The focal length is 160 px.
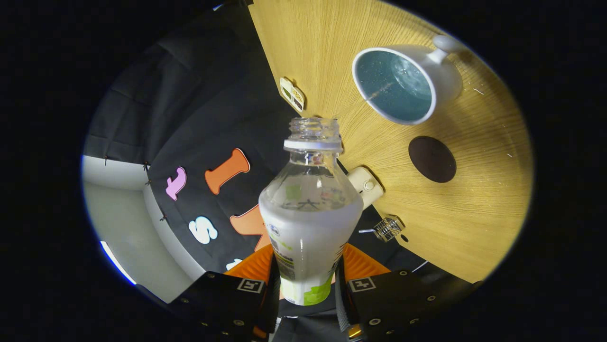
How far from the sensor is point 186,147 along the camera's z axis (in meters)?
0.832

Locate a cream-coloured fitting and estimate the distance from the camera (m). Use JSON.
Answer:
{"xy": [366, 185], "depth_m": 0.454}

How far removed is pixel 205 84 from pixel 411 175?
1367 millimetres

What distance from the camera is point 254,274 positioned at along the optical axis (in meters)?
0.082

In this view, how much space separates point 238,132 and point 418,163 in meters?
0.867

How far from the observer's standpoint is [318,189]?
8.0 centimetres

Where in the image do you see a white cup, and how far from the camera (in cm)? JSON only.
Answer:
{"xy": [408, 83], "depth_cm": 16.1}

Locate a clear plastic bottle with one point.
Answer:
(308,223)

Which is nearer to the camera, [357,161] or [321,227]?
[321,227]

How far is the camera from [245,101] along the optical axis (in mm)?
803

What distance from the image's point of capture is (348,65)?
24.5 centimetres

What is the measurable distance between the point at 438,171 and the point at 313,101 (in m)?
0.473

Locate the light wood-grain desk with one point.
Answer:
(474, 213)

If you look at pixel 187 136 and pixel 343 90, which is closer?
pixel 343 90

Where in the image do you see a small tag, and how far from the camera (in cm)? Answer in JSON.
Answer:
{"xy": [292, 94], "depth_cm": 56.3}

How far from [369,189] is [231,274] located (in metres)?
0.444

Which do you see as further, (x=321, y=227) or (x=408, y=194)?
(x=408, y=194)

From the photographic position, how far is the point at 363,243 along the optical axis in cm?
71.3

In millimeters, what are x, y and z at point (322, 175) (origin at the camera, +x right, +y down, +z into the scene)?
(8, -1, 84)

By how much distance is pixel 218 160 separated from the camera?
80.3 centimetres

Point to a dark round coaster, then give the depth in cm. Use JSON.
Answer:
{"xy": [432, 159], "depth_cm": 25.2}

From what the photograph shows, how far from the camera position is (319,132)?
0.083 meters

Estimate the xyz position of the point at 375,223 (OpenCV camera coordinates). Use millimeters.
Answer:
(346, 273, 709)
